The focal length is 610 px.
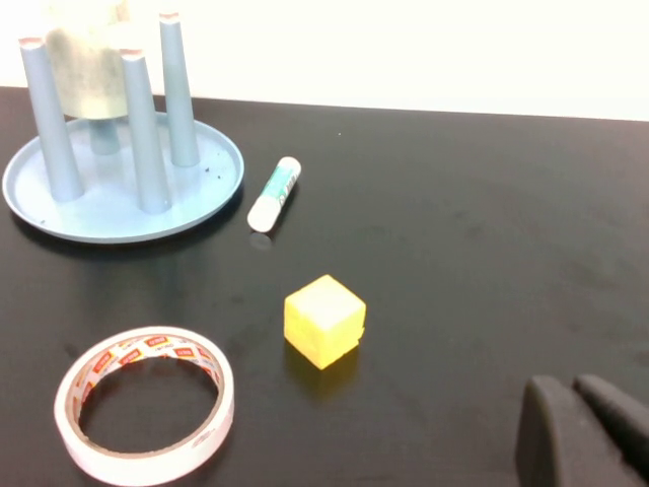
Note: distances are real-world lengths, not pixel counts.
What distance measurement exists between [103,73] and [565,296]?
1.321ft

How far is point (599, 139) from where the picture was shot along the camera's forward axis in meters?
0.68

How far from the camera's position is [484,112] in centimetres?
73.8

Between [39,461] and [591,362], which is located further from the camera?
[591,362]

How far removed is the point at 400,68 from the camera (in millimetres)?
720

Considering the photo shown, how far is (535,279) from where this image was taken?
488 mm

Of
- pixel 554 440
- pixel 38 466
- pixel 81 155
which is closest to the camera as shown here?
pixel 554 440

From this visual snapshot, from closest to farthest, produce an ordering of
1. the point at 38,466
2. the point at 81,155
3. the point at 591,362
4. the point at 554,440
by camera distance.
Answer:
1. the point at 554,440
2. the point at 38,466
3. the point at 591,362
4. the point at 81,155

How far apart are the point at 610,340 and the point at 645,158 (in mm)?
297

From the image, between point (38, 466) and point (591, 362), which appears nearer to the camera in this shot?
point (38, 466)

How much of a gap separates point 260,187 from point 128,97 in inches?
5.90

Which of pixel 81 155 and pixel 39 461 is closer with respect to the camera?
pixel 39 461

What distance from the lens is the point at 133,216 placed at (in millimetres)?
524

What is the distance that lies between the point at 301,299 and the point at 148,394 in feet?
0.36

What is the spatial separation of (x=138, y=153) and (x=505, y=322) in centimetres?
31.3

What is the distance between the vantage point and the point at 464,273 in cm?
48.9

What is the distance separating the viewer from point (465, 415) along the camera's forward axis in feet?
1.25

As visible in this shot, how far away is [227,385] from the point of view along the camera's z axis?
36.4 centimetres

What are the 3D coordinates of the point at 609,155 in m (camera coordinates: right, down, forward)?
(0.310, -0.101, 0.653)

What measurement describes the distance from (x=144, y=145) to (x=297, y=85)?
29.2cm

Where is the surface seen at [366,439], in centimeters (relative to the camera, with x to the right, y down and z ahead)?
(2.9, 11.1, 36.1)

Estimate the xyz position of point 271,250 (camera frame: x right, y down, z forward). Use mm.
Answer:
(-37, -1, 499)

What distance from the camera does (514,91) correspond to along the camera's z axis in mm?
732
